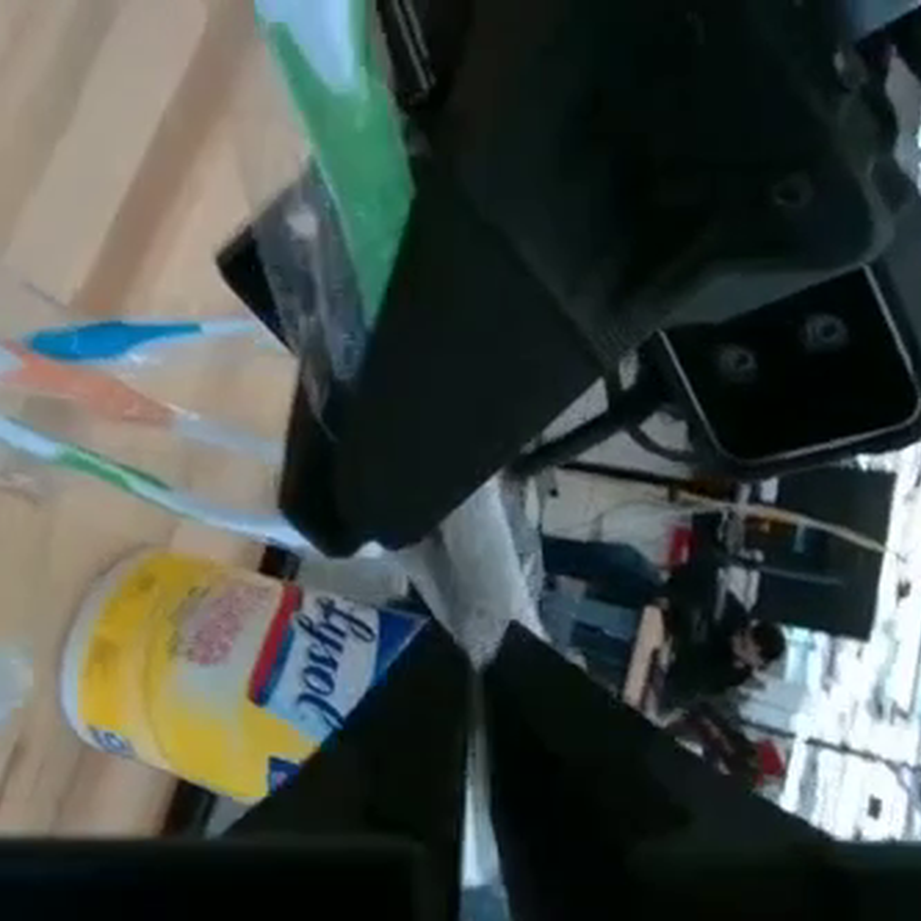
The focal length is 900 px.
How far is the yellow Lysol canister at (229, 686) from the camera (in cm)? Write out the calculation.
Real size ≈ 9.8 cm
Edge pixels: (201, 788), (260, 577)
Size in pixels = √((260 - 201)² + (788 - 577)²) = 219 px
Depth = focal length · real size / size in pixels = 900 · 9.8 / 219 = 40.3 cm
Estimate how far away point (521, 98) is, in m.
0.104
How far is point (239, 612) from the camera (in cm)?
40.7
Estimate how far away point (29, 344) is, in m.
0.283
